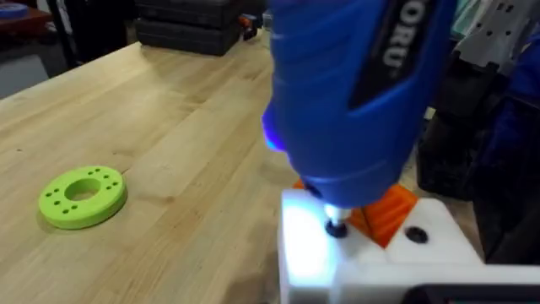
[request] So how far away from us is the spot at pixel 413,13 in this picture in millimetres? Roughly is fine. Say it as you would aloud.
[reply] ninety-one millimetres
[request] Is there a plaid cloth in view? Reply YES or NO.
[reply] NO
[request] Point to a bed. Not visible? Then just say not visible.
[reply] not visible
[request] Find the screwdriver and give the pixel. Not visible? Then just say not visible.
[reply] 354,93
